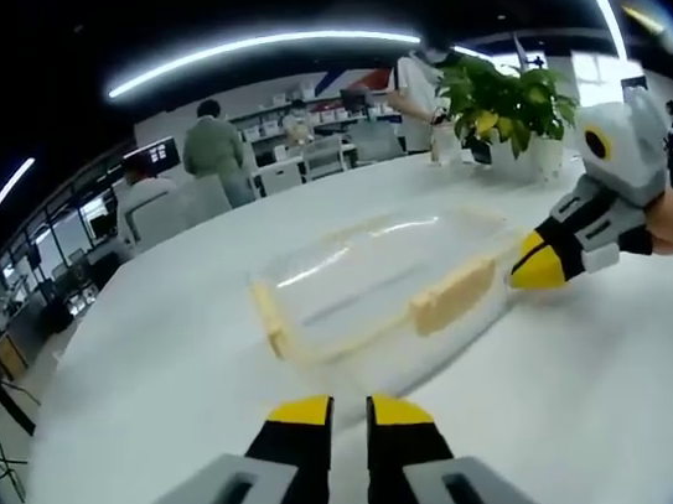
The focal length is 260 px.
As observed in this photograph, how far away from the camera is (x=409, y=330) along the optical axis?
11.9cm

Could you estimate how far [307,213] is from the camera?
0.558m

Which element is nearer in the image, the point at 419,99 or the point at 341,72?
the point at 419,99

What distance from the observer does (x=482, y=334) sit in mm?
167

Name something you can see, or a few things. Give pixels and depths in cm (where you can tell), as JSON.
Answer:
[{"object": "clear plastic food container", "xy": [373, 284]}, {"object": "potted plant", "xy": [503, 98], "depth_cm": 39.5}]

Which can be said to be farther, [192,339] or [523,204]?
[523,204]

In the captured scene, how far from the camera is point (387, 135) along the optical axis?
235.9 cm

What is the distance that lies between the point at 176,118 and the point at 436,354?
6118 millimetres

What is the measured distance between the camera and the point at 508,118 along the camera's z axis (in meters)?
0.402

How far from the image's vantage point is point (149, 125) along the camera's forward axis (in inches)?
157.97

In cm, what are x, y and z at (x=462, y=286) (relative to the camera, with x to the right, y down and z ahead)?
(7.5, 2.0, 14.3)

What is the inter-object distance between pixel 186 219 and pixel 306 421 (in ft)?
4.031

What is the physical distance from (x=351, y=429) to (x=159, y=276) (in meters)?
0.510

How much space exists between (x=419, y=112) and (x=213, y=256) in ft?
3.851

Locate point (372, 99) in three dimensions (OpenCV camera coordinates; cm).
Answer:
(60.8, -278.2, 414.7)

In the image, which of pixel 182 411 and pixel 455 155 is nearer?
pixel 182 411

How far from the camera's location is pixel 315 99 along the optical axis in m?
5.282

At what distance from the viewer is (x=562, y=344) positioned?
0.425 feet
